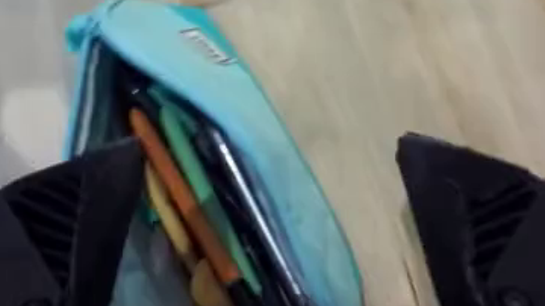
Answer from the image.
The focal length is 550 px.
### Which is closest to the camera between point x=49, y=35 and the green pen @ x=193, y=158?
the green pen @ x=193, y=158

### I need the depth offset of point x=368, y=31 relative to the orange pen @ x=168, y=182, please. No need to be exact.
~5 cm

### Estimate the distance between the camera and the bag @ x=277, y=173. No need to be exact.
~29 cm

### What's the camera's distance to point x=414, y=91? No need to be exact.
~34 cm

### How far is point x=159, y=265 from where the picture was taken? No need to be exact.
~34 cm

